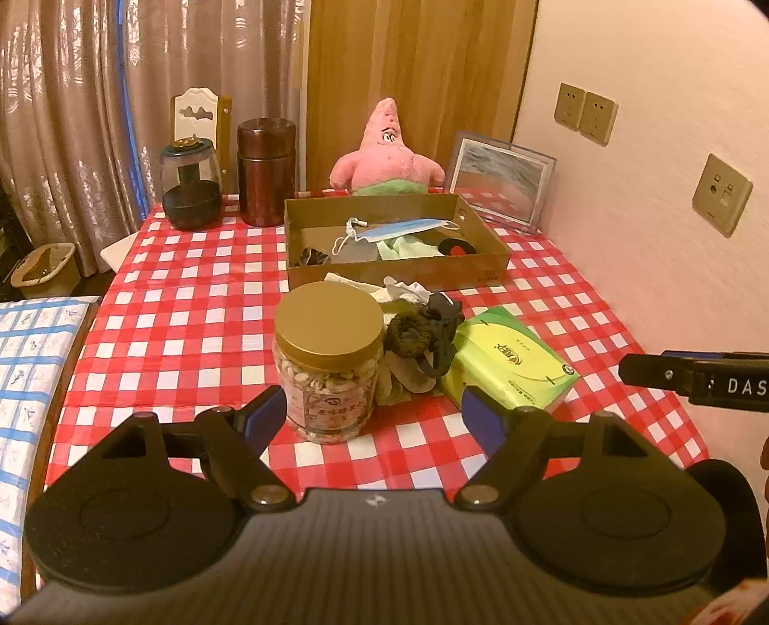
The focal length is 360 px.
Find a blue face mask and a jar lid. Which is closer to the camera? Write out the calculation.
Blue face mask: pixel (388, 231), depth: about 57.4 cm
Jar lid: pixel (327, 324), depth: about 29.1 cm
Comparison: 29.1 < 57.4
Closer to the camera: jar lid
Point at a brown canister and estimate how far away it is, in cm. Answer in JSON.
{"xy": [265, 140], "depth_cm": 55.3}
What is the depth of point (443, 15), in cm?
56.0
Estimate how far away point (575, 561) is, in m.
0.04
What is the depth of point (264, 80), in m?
1.24
